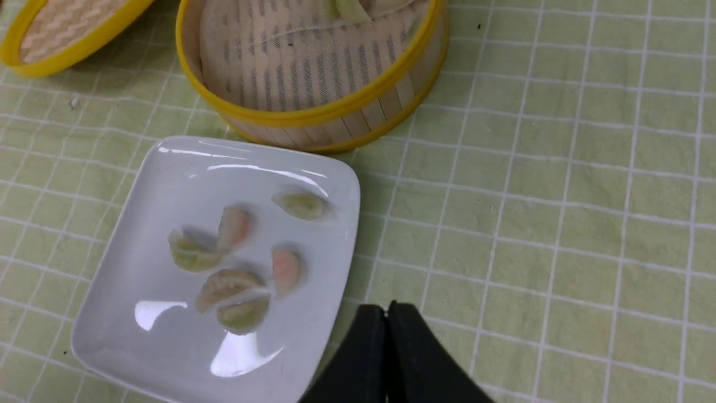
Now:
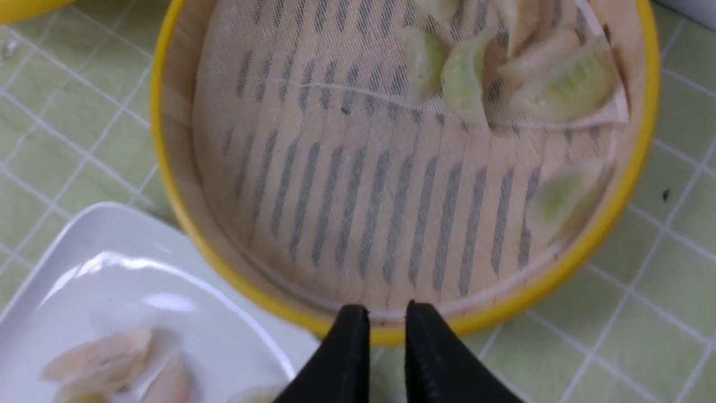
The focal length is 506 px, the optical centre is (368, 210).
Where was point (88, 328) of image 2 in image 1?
[171, 217]
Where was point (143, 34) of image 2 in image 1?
[159, 64]
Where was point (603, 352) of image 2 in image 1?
[475, 108]
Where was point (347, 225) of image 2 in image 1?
[310, 95]
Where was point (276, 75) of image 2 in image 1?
[245, 43]
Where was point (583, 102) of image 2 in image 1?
out of view
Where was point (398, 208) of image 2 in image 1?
[335, 76]
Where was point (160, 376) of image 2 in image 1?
[225, 220]
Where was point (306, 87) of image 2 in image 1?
[264, 42]
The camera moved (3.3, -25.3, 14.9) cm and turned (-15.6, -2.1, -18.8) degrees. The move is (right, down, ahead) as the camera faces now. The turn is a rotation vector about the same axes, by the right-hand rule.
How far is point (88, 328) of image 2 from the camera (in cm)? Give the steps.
In image 1: (171, 217)
Lens distortion: small
Without the rotation = (171, 217) rotated by (15.6, 2.1, 18.8) degrees = (214, 15)
Disparity in y = 15 - 328 = -313 px
Pixels from centre = 15 - 210 = -195 px
Depth = (focal length * move down - pixels from centre * move ahead) / disparity = (506 * (-25.3) - (-195) * 14.9) / (-313) = (-12801.8 - (-2905.5)) / (-313) = -9896.3 / (-313) = 31.6 cm
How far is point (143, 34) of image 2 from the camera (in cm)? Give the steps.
In image 1: (159, 64)
Lens distortion: small
Without the rotation = (159, 64) rotated by (15.6, 2.1, 18.8) degrees = (241, -166)
Disparity in y = -166 - 34 = -200 px
Pixels from centre = -166 - 210 = -376 px
Depth = (focal length * move down - pixels from centre * move ahead) / disparity = (506 * (-25.3) - (-376) * 14.9) / (-200) = (-12801.8 - (-5602.4)) / (-200) = -7199.4 / (-200) = 36.0 cm
